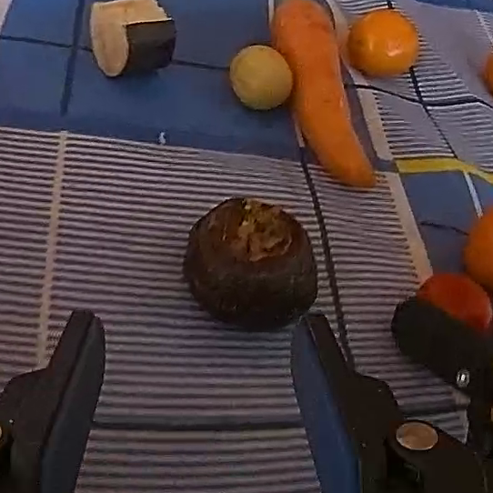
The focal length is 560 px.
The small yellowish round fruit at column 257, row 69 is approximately 2.5 cm in width.
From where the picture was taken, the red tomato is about 16.6 cm away.
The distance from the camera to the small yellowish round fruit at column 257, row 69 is 22.2 cm.
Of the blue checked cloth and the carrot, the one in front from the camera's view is the blue checked cloth.
